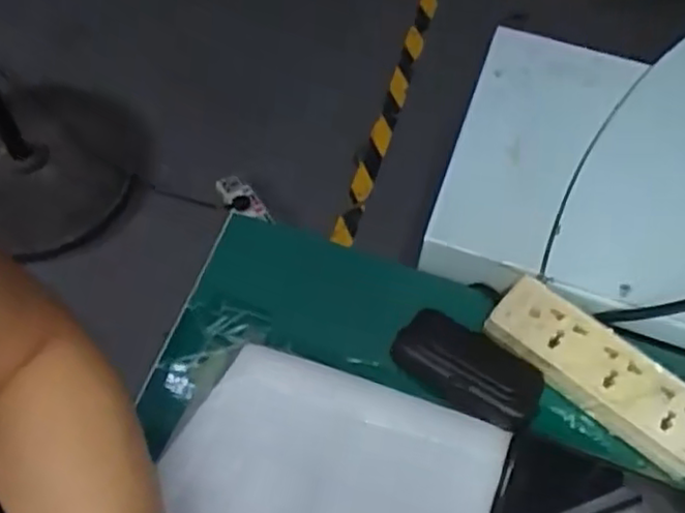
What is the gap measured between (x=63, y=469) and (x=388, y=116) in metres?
1.566

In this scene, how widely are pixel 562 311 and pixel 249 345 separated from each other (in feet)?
0.756

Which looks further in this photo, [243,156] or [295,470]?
[243,156]

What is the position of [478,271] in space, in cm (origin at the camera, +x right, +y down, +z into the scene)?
(10.6, 1.2, 55.1)

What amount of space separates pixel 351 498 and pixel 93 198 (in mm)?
1283

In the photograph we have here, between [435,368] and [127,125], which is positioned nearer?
[435,368]

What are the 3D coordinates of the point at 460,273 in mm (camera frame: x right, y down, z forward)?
(94, 14, 562)

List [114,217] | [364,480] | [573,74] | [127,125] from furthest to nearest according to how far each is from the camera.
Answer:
[127,125], [114,217], [573,74], [364,480]

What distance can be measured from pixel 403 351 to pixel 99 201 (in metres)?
1.234

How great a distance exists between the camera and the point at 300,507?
1.538 ft

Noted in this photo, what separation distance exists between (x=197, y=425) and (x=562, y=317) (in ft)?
0.892

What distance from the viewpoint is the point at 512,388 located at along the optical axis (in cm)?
48.0

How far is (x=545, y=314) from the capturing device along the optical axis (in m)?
0.516

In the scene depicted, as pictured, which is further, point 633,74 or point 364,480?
point 633,74

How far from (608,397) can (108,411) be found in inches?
12.81

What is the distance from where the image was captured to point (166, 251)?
1342 mm

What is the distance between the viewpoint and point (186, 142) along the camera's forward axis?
156.8 centimetres

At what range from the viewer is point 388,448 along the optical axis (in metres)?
0.485

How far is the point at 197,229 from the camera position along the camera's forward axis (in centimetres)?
134.5

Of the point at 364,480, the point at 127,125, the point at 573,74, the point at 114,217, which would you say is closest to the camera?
the point at 364,480

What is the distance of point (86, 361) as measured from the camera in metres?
0.387

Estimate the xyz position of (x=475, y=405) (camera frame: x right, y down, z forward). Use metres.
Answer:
(0.092, 0.104, 0.492)

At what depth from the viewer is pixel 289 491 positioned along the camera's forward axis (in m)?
0.473
